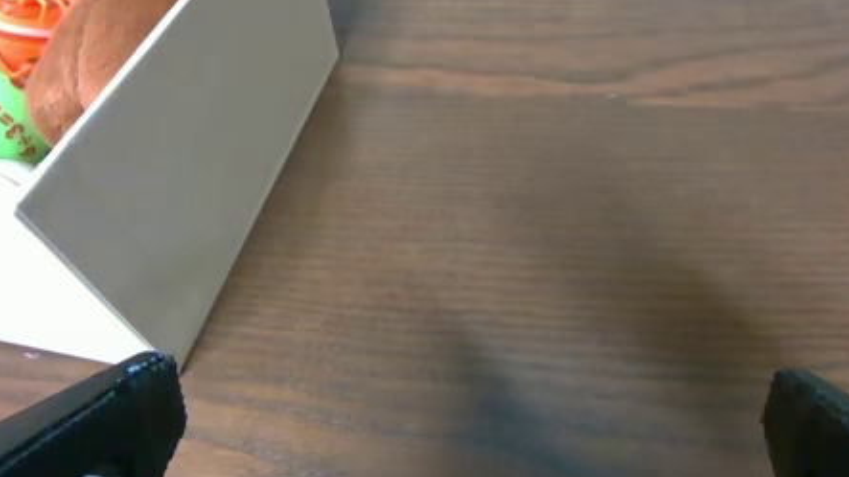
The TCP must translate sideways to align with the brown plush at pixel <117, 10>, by 13 centimetres left.
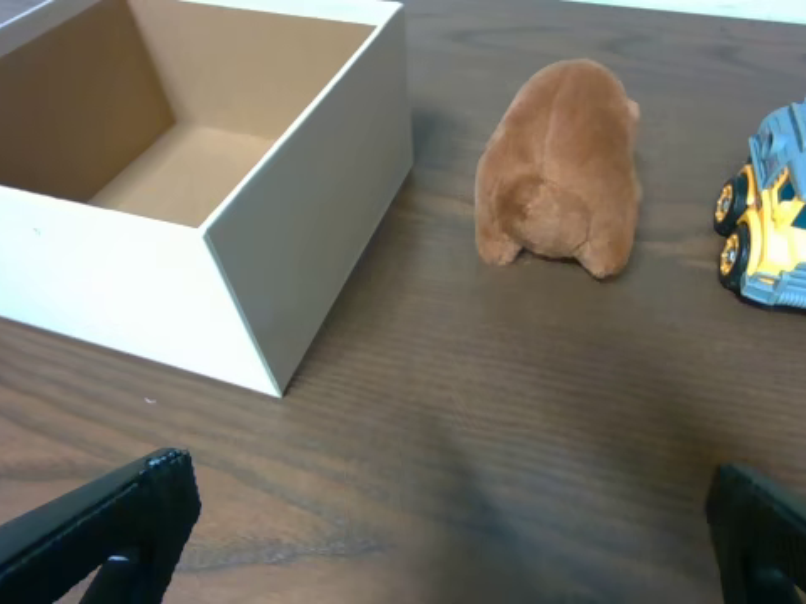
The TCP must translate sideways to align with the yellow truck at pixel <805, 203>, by 16 centimetres right.
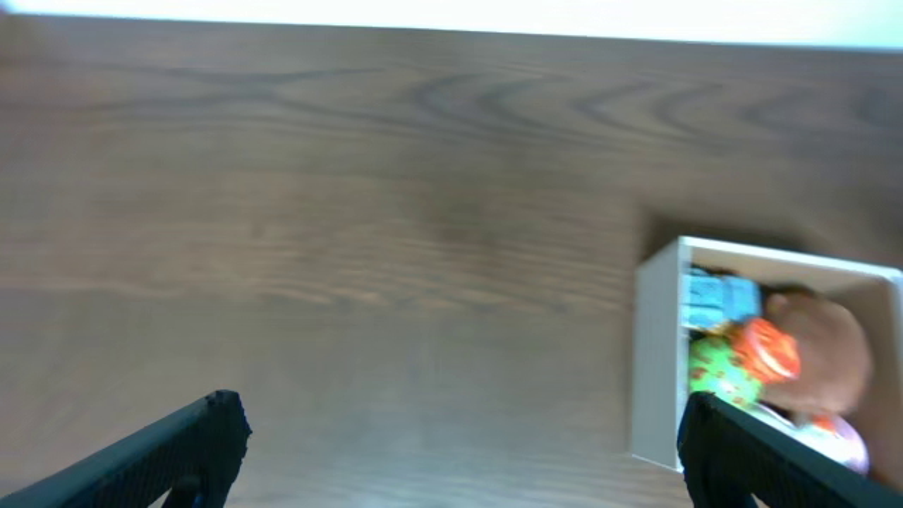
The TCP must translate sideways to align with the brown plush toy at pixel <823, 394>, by 31 centimetres right.
